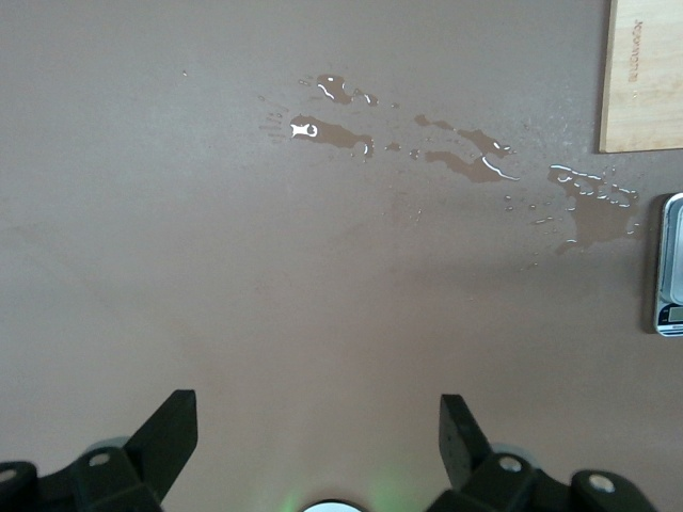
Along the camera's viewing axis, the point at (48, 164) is 57.9 centimeters out.
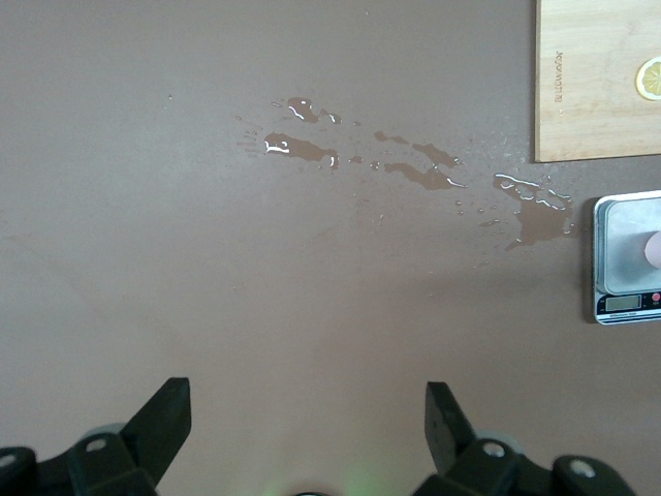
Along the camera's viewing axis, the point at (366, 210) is 62.2 centimeters out.
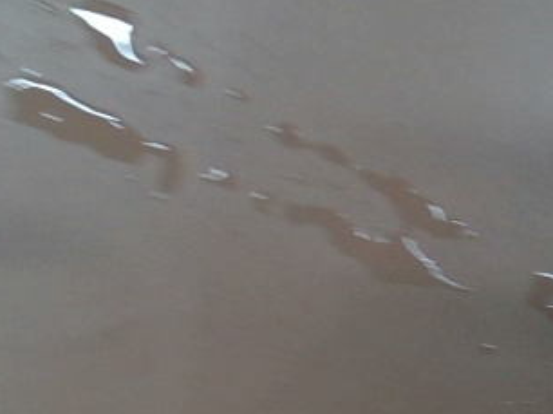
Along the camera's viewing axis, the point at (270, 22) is 43.1 centimeters out.
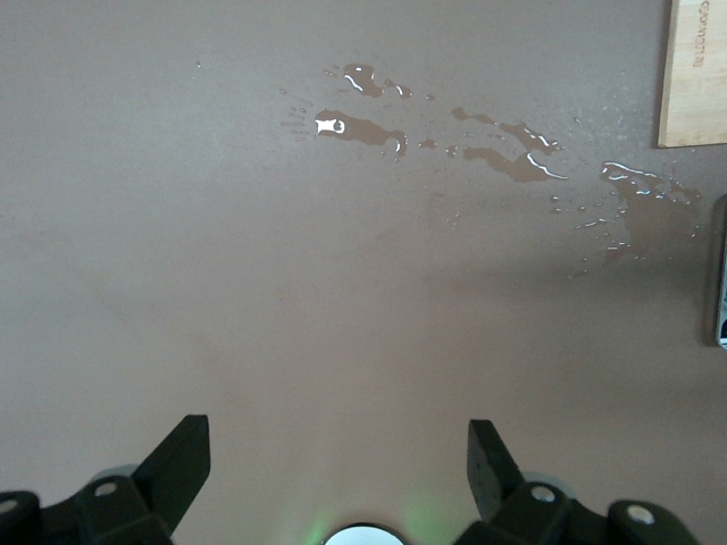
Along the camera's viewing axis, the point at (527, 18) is 49.5 centimeters out.
